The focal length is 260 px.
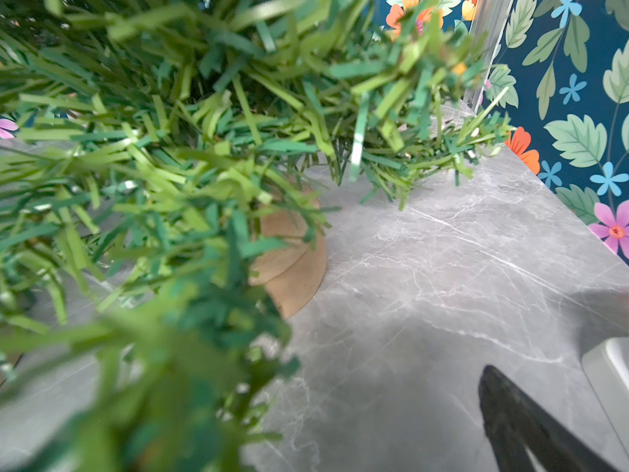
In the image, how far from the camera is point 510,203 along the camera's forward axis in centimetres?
24.1

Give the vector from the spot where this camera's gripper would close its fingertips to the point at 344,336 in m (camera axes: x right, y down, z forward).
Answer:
(0.012, 0.015, 0.084)

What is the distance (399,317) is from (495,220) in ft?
0.440

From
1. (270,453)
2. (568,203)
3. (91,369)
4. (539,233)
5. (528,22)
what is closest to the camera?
(270,453)

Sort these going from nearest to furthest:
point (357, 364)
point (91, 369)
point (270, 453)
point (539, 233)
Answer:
point (270, 453) < point (357, 364) < point (91, 369) < point (539, 233)

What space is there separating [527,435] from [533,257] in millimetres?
191

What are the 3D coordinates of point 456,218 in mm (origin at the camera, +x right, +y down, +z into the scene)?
(134, -15, 235)

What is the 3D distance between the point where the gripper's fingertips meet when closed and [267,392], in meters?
0.089

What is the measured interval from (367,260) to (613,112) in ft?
0.922

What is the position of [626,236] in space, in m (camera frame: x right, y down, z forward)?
(0.300, 0.001, 0.225)

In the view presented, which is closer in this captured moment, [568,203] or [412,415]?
[412,415]

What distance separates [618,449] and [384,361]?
0.403 feet

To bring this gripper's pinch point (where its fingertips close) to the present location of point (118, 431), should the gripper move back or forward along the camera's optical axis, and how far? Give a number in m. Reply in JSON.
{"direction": "back", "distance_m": 0.051}

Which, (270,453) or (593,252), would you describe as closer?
(270,453)

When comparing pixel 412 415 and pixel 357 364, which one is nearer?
pixel 412 415

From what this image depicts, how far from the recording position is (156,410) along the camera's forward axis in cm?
4.6

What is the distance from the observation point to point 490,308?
180 millimetres

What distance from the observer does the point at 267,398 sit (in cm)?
16.4

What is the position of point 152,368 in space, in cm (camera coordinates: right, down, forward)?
(-2.8, 2.1, 5.0)

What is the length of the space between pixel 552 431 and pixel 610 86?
341 mm

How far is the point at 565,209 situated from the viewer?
9.06 inches

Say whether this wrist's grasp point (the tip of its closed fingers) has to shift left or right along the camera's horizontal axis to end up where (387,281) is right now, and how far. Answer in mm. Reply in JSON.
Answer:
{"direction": "right", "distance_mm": 48}

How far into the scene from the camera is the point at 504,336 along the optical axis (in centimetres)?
16.7

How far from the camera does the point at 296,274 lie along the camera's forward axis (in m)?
0.181

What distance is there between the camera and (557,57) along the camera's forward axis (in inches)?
10.85

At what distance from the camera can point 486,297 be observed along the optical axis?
0.608ft

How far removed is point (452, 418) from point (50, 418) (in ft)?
0.773
